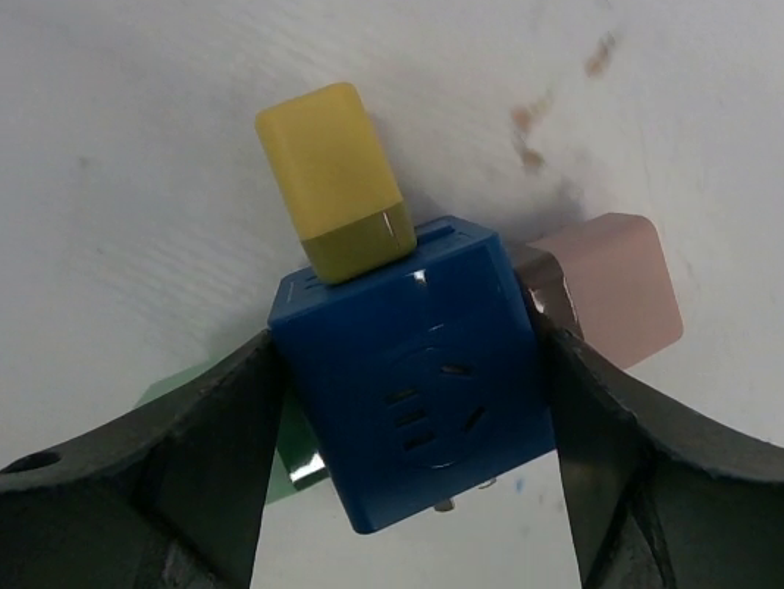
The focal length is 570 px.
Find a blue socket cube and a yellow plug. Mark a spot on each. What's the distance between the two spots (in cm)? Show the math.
Blue socket cube: at (411, 357), depth ≈ 13.2 cm
Yellow plug: at (334, 176), depth ≈ 13.0 cm
Offset in the image plane ≈ 4.5 cm
Depth offset = 13.2 - 13.0 = 0.2 cm
Straight-line distance = √(offset in the image plane² + depth offset²) = √(4.5² + 0.2²) = 4.5 cm
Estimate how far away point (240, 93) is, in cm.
17.9
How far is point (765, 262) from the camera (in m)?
0.205
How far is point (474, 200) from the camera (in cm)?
19.1
